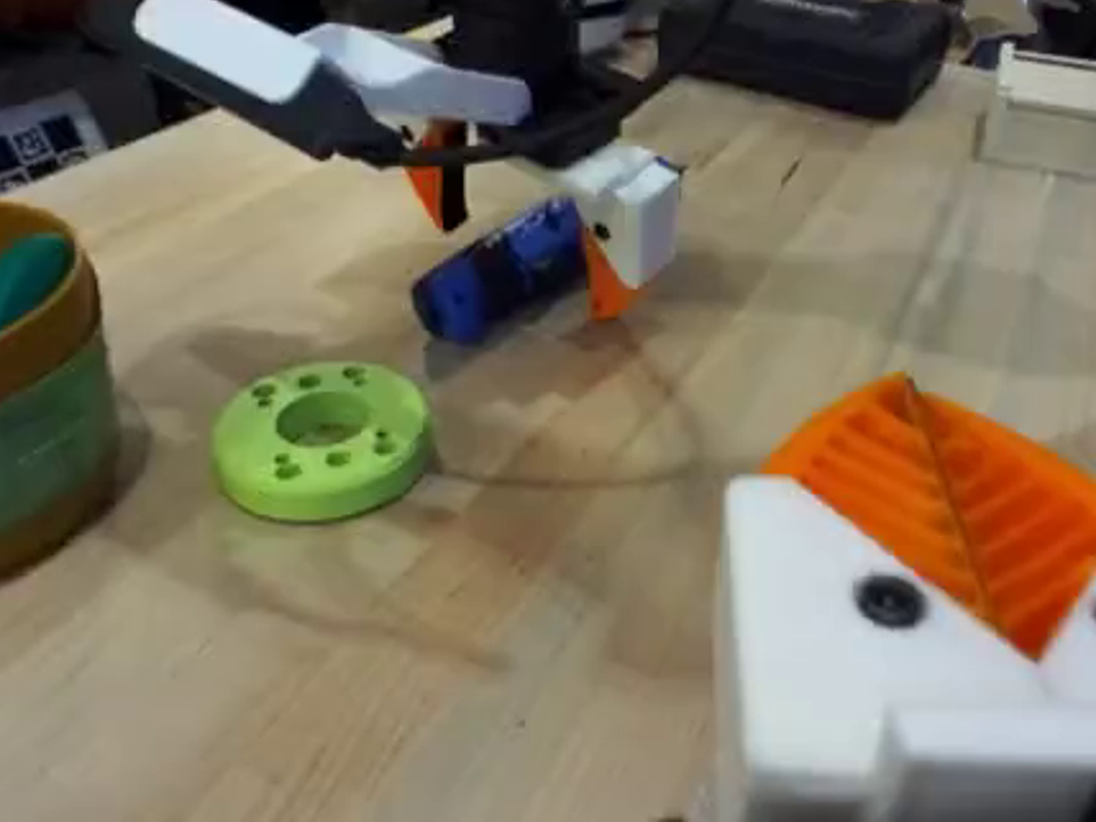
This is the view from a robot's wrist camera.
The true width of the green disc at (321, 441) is 8.4 centimetres.
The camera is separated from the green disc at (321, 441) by 40.9 centimetres.
